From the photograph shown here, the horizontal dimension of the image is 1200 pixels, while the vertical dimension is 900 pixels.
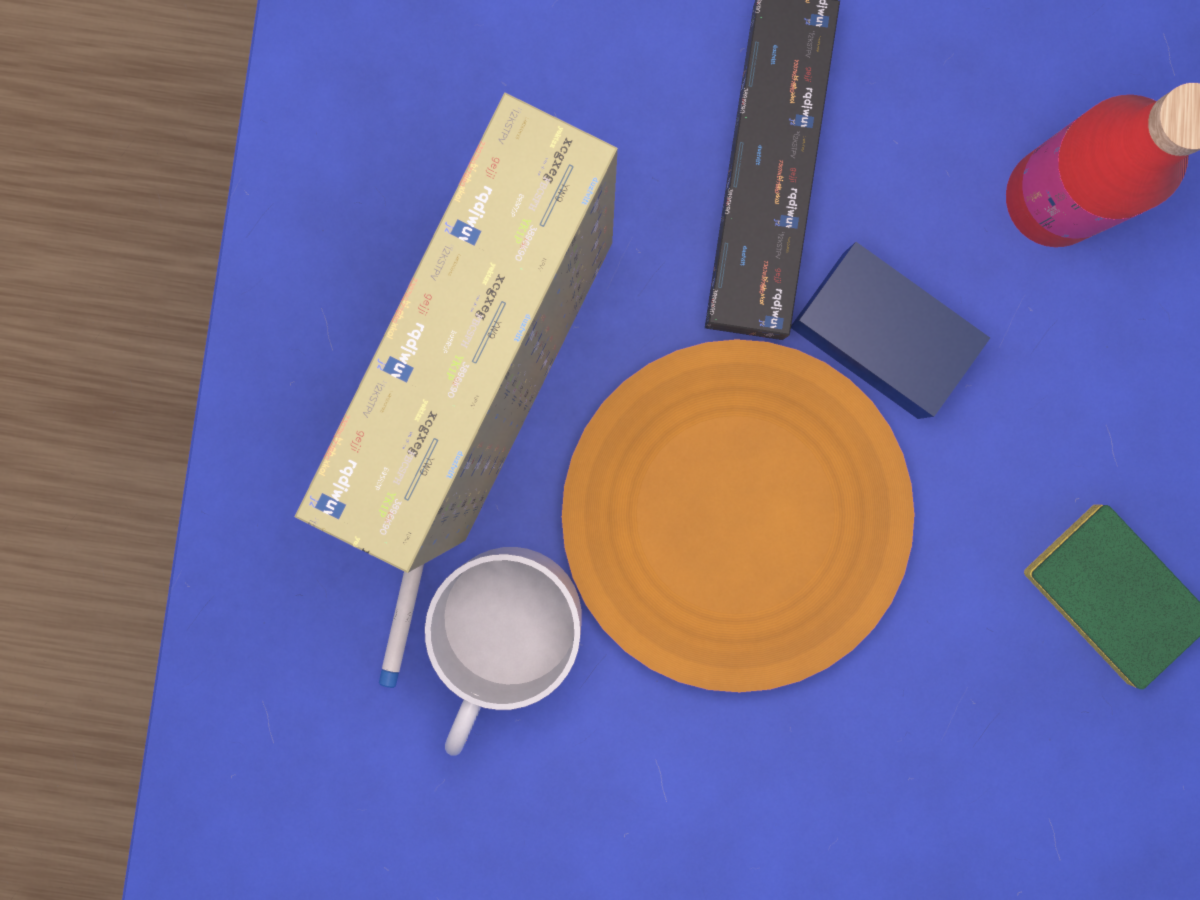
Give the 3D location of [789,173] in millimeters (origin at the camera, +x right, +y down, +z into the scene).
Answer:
(107, -156, 963)

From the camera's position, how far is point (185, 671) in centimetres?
100.0

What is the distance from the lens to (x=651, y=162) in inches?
39.49

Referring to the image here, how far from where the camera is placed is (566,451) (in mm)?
1002

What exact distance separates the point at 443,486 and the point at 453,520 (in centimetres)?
11.9

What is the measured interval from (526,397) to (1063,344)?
1.071ft

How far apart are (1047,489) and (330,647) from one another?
431 millimetres

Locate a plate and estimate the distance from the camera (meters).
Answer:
[738,515], 0.997 meters

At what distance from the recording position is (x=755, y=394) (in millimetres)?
992

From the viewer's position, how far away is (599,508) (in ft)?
3.240

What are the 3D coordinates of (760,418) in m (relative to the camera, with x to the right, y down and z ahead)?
(0.094, -0.018, 0.997)

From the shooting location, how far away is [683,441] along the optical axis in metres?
0.998

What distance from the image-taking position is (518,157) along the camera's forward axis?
2.297 ft

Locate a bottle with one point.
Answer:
[1105, 167]

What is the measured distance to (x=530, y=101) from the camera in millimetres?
1003

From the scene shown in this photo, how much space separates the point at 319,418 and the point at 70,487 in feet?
3.422

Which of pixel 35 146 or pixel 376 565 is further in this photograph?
pixel 35 146

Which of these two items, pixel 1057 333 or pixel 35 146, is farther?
pixel 35 146

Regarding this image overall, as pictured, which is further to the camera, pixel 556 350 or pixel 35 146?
pixel 35 146
